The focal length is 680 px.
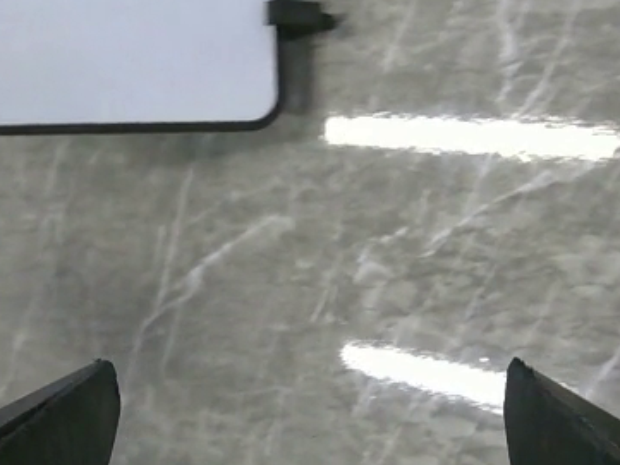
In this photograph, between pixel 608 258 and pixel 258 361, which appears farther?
pixel 258 361

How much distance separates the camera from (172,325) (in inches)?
19.22

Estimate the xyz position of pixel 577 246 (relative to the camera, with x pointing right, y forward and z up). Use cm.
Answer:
(13.3, 33.1, -0.7)

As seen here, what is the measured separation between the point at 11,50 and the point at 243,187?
15.3cm

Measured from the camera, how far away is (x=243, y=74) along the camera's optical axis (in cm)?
39.4

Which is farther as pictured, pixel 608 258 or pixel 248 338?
pixel 248 338

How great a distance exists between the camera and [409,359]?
384mm

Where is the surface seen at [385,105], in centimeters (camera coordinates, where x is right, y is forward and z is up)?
(4.3, 38.7, 7.1)

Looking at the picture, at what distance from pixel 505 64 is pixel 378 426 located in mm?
216

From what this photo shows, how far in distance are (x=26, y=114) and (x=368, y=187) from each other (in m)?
0.195

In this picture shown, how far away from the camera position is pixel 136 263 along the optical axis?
1.656 ft

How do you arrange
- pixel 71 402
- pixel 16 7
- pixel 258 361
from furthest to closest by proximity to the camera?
pixel 258 361
pixel 16 7
pixel 71 402

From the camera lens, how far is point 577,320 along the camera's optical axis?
0.332 m

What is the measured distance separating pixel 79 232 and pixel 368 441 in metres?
0.287

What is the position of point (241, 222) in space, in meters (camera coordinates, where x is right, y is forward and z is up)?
(-0.045, 0.449, 0.006)

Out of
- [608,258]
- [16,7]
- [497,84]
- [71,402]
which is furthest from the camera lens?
[16,7]

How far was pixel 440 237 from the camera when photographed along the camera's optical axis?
371mm

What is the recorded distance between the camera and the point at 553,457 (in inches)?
4.44

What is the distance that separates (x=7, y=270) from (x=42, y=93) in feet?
0.869

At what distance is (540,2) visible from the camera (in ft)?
1.111

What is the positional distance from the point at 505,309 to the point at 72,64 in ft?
0.896

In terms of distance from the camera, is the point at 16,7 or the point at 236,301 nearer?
the point at 16,7

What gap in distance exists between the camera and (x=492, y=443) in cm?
35.8
